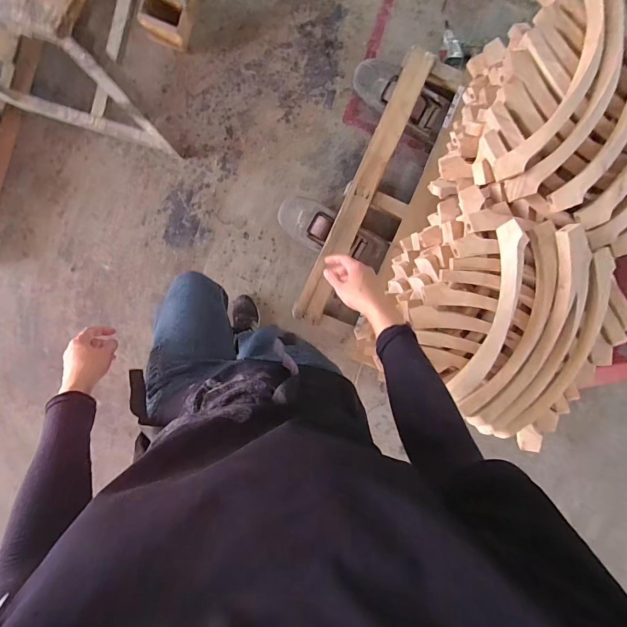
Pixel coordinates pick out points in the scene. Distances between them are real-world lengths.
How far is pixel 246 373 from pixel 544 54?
0.930m

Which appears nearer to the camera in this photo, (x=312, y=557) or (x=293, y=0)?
(x=312, y=557)

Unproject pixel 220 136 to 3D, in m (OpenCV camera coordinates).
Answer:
(-0.324, -0.620, 1.236)

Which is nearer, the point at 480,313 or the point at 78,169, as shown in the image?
the point at 480,313

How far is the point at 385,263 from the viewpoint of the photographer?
128.4 centimetres

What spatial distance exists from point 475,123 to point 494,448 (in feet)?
4.120

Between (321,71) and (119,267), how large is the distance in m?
0.989

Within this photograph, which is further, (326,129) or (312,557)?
(326,129)

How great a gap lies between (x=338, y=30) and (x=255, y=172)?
554mm

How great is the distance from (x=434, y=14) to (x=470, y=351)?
114.7 centimetres

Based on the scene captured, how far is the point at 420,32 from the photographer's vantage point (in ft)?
4.120

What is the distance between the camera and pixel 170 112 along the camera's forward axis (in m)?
1.191

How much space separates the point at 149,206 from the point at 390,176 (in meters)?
0.866

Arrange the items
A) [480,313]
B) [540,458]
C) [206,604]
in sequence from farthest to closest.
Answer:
[540,458] → [480,313] → [206,604]

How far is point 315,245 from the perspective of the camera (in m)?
1.282

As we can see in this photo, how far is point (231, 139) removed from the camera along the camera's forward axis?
1.242m

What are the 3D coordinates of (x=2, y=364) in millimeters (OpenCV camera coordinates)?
(-1124, 183, 1289)

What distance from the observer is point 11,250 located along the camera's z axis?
1.204 metres

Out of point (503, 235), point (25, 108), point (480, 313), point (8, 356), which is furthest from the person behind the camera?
point (8, 356)

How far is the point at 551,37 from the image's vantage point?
78.7 cm

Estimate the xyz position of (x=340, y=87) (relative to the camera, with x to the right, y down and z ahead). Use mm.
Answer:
(94, -790, 1247)

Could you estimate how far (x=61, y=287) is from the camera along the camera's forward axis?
4.086 feet

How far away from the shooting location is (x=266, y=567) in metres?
0.203
